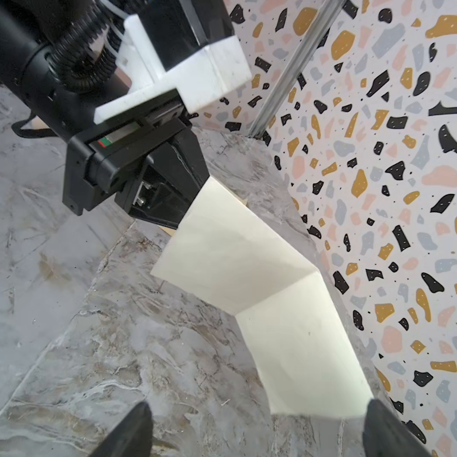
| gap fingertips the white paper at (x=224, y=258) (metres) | 0.137 |
